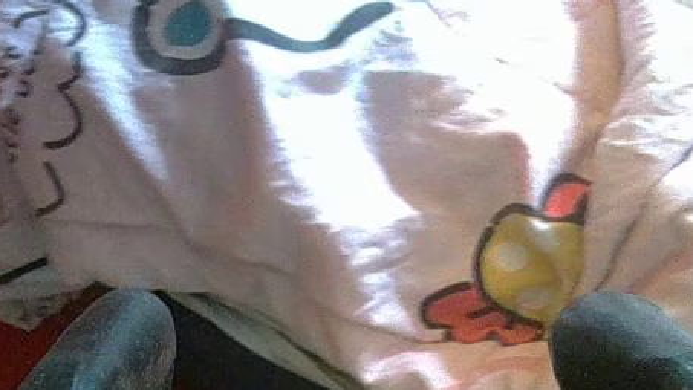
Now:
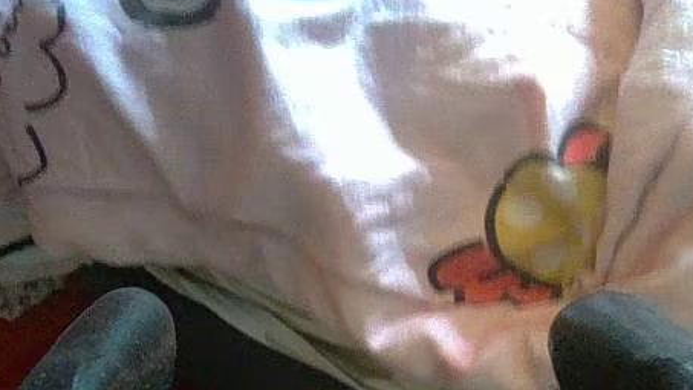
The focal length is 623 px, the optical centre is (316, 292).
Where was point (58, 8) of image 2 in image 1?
[74, 54]
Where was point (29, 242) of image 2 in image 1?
[46, 263]
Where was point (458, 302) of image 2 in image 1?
[447, 339]
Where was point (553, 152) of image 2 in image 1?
[536, 203]
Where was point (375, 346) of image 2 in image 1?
[368, 379]
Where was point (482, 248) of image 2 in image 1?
[470, 289]
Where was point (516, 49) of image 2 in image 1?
[504, 103]
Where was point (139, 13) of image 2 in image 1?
[151, 59]
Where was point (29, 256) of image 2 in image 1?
[46, 275]
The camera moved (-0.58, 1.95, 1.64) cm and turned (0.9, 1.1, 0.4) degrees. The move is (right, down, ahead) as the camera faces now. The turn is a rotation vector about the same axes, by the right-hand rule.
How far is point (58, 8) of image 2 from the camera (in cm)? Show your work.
Same point in image 1: (74, 54)
Lens distortion: small
Without the rotation = (74, 54) rotated by (-0.9, -1.1, -0.4) degrees = (60, 65)
Parallax in y = 65 − 8 = 57 px
Pixels from centre = 65 − 292 = -227 px
Depth = (focal length × move down − pixels from centre × move ahead) ÷ parallax = (623 × 1.95 − (-227) × 1.64) ÷ 57 = (1214.85 − (-372.28)) ÷ 57 = 1587.13 ÷ 57 = 27.8 cm
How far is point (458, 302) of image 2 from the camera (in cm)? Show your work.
Same point in image 1: (447, 339)
Lens distortion: small
Without the rotation = (447, 339) rotated by (-0.9, -1.1, -0.4) degrees = (435, 348)
Parallax in y = 348 − 302 = 46 px
Pixels from centre = 348 − 292 = 56 px
Depth = (focal length × move down − pixels from centre × move ahead) ÷ parallax = (623 × 1.95 − 56 × 1.64) ÷ 46 = (1214.85 − 91.84) ÷ 46 = 1123.01 ÷ 46 = 24.4 cm
